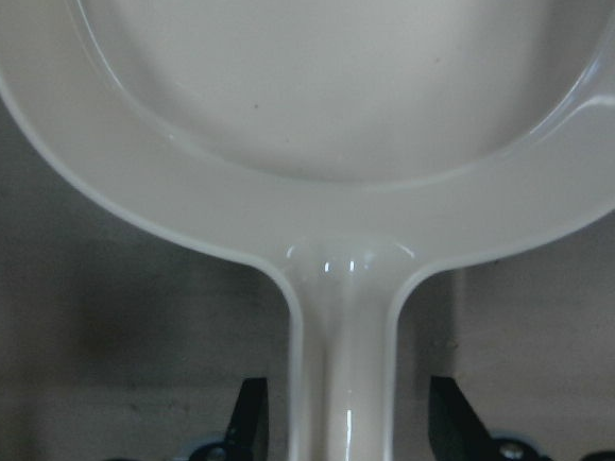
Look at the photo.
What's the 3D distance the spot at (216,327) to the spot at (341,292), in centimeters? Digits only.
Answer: 8.2
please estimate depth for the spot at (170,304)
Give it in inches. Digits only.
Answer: 8.3
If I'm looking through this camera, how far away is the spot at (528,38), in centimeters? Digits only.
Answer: 17.8
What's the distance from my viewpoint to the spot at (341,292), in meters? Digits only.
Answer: 0.151
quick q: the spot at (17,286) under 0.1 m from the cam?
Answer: nope
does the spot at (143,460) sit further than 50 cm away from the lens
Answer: nope
